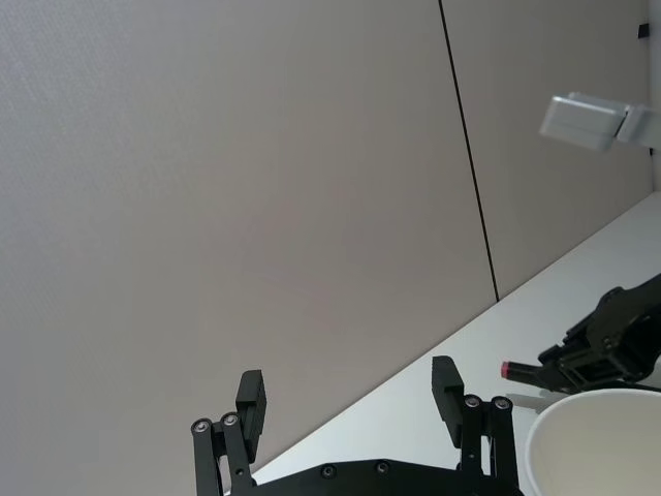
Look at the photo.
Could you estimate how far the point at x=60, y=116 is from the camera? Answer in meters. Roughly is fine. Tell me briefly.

Seen from the camera, the point at x=60, y=116 lies at a depth of 0.27 m.

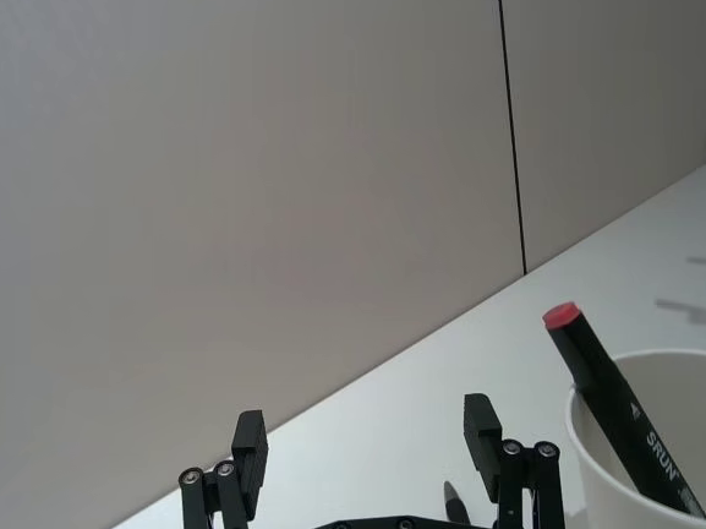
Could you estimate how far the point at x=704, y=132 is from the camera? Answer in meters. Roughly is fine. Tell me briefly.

Seen from the camera, the point at x=704, y=132 lies at a depth of 0.68 m.

